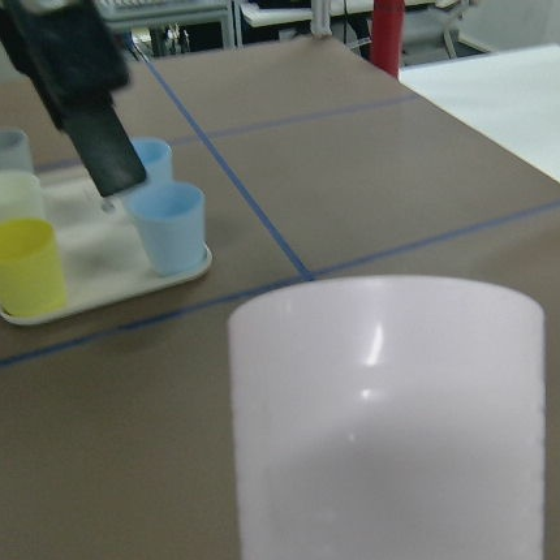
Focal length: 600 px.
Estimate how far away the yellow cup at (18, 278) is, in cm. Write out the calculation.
True size ≈ 9.4 cm
Endpoints: (6, 222), (27, 315)
Apparent size = √((27 - 6)² + (315 - 222)²) = 95 px
Distance = focal length × true size / apparent size = 600 × 9.4 / 95 = 59.4 cm
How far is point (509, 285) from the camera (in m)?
0.653
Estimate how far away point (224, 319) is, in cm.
60.9
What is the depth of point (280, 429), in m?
0.107
